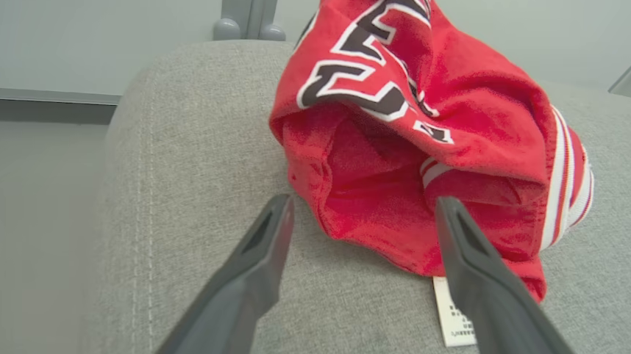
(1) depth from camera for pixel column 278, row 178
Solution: 21.1 centimetres.
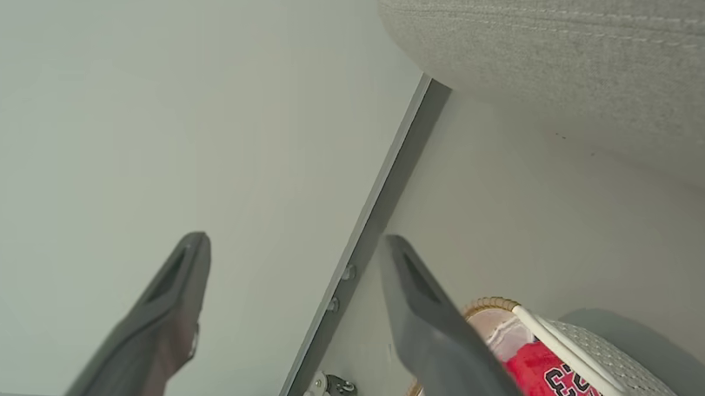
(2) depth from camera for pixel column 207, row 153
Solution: 70.5 centimetres.
